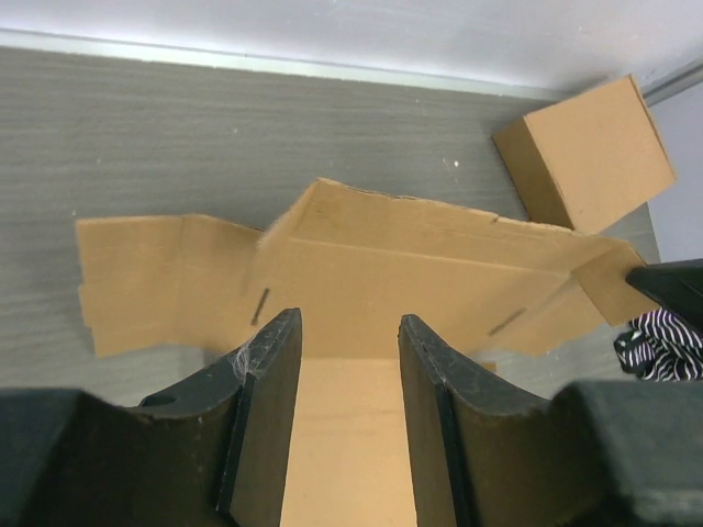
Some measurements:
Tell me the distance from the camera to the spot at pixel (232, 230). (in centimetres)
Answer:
27.5
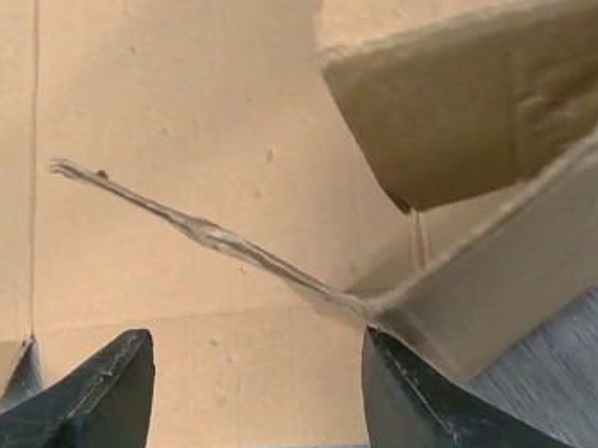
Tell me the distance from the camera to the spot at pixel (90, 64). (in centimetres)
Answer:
33.5
